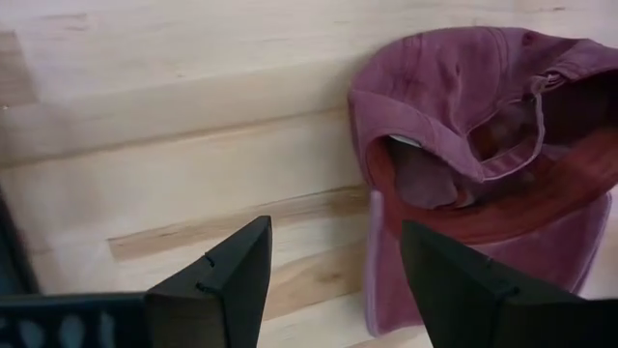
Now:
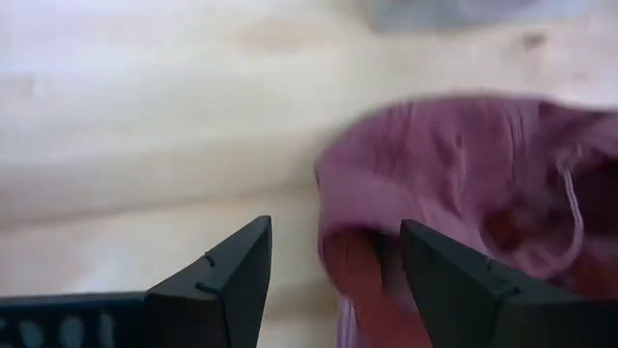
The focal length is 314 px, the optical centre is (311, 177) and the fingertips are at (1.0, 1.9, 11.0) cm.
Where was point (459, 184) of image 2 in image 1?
[454, 106]
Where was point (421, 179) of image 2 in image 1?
[426, 102]
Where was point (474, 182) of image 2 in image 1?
[466, 103]
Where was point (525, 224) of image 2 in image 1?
[501, 137]
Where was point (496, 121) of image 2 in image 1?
[488, 50]
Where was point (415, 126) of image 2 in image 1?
[425, 56]
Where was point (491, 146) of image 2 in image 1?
[482, 72]
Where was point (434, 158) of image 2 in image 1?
[438, 84]
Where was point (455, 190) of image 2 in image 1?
[451, 111]
